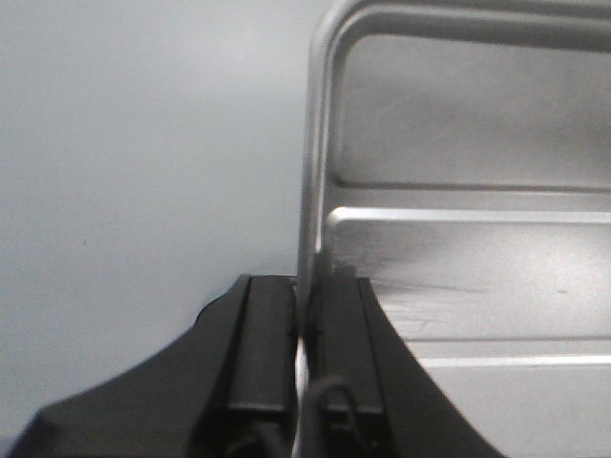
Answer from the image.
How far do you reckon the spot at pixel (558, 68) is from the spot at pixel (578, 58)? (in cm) Around 0.6 cm.
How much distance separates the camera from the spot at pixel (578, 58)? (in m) Around 0.133 m.
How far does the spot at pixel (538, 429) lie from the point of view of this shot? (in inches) Around 6.6 in.
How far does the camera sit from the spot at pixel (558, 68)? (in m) Around 0.133 m.
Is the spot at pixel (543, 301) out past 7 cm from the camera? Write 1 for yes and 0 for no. 1
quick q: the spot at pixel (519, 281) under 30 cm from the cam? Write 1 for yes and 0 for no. 1
